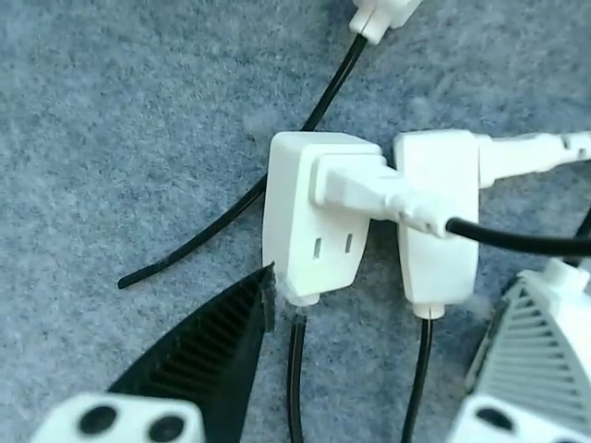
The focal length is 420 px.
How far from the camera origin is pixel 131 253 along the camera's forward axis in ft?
0.559

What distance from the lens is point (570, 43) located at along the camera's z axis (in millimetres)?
125

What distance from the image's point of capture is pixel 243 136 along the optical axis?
0.488 feet

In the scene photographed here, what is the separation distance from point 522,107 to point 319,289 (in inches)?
3.34

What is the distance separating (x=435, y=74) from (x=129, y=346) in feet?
0.526

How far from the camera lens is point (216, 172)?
154mm

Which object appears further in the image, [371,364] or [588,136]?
[371,364]

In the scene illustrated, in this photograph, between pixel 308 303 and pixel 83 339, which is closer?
pixel 308 303

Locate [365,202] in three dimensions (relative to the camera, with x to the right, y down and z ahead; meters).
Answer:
(0.018, -0.006, 0.108)

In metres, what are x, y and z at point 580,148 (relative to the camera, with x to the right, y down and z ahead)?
(0.085, -0.023, 0.124)

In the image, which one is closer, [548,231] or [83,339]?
[548,231]

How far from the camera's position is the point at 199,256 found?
164 mm

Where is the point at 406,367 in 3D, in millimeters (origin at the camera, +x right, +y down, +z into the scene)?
(42, 53, 156)

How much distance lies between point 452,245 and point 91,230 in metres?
0.138

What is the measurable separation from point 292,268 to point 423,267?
39mm

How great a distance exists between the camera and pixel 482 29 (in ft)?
0.419

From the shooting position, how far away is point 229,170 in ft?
0.500

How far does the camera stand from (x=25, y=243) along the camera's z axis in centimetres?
17.8

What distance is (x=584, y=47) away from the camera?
0.124 m

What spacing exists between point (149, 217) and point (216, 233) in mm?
29
